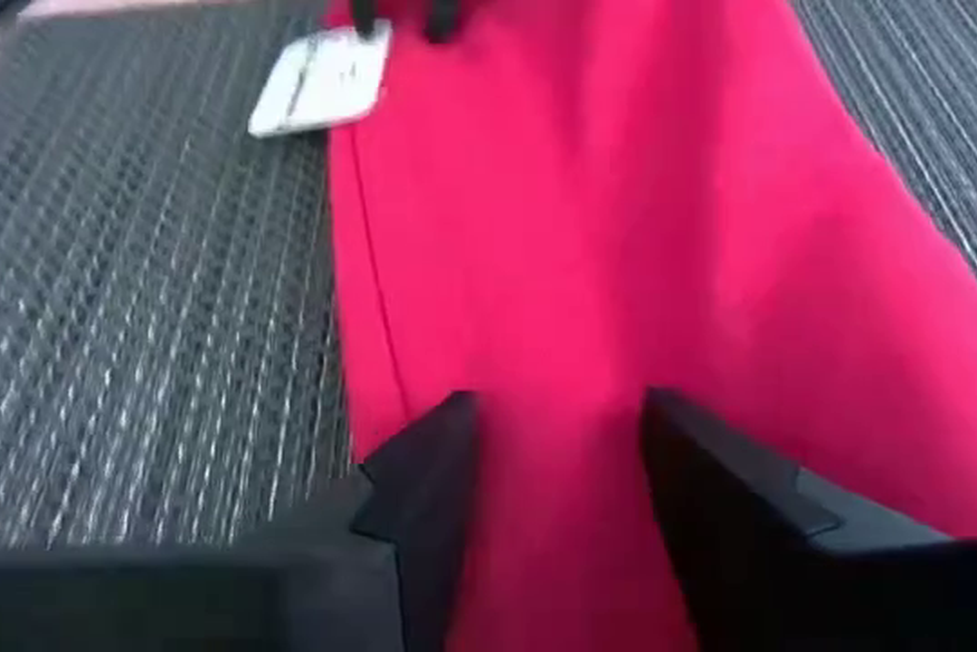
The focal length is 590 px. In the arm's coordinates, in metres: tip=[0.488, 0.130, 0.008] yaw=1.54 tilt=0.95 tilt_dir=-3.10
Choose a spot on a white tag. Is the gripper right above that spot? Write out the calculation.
White tag: at (319, 93)
Where the gripper would land: (578, 431)
Gap right in the picture ≈ -0.067 m
Gap up in the picture ≈ 0.099 m
Picture right, in the arm's axes = (cos(yaw), sin(yaw)) = (cos(1.54), sin(1.54)) = (0.031, 1.000)
Picture up, in the arm's axes = (-sin(yaw), cos(yaw)) = (-1.000, 0.031)
Move = gap right * picture right + gap up * picture up = -0.067 * (0.031, 1.000) + 0.099 * (-1.000, 0.031) = (-0.101, -0.064) m
New position = tip + move = (0.488, 0.130) + (-0.101, -0.064) = (0.387, 0.066) m
Distance to move = sqrt((-0.101)^2 + (-0.064)^2) = 0.120 m
Lined up (within 0.02 m)? 0.120 >= 0.02, so no
